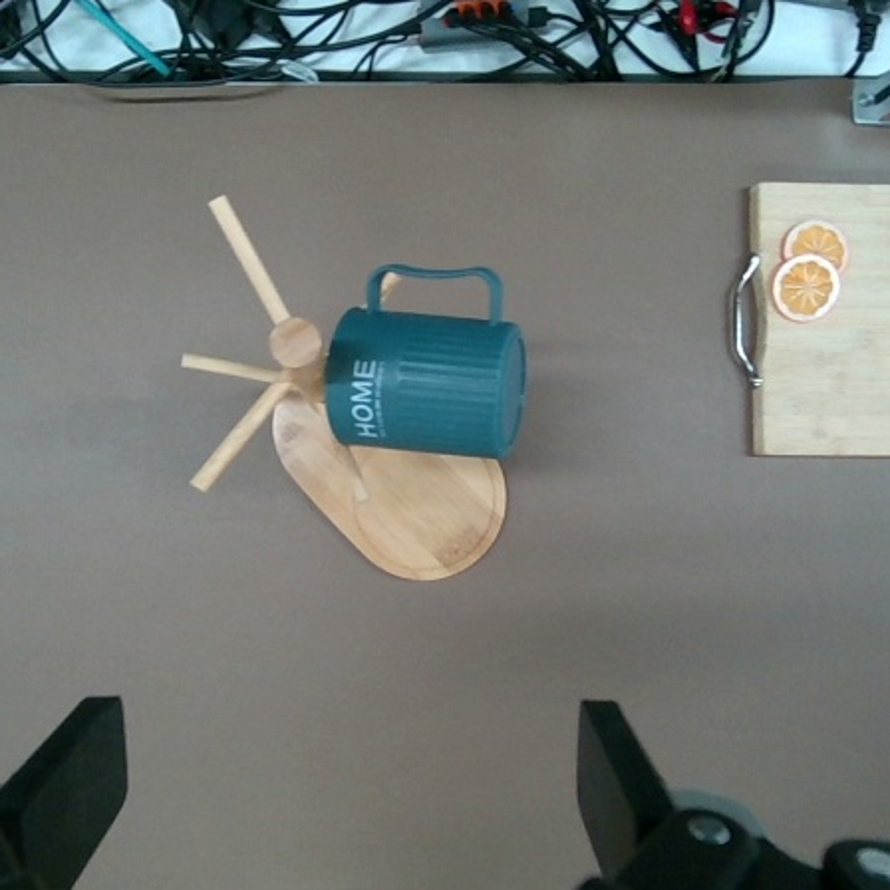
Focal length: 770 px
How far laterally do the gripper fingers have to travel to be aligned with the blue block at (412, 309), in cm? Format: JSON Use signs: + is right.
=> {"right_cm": null}
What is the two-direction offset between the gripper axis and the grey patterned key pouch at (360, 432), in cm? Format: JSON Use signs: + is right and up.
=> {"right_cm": null, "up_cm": null}
